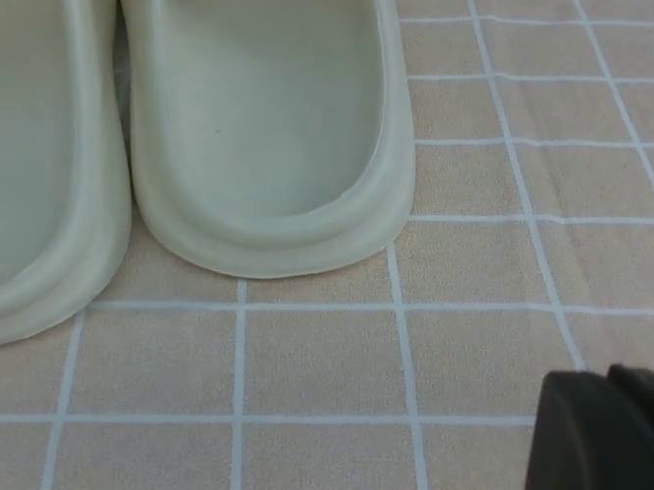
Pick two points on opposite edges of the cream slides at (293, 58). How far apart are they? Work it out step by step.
Real span ≈ 9.4 cm
Edges: (131, 72), (402, 50)
Span in pixels = √((402 − 131)² + (72 − 50)²) = 272 px
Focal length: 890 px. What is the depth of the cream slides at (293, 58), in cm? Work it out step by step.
Distance from the camera = focal length × real span / span in pixels = 890 × 9.4 / 272 = 30.8 cm
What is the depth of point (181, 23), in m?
0.336
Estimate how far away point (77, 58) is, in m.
0.290
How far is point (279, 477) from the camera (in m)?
0.237
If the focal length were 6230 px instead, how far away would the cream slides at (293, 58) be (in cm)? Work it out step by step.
Distance from the camera = focal length × real span / span in pixels = 6230 × 9.4 / 272 = 215.3 cm
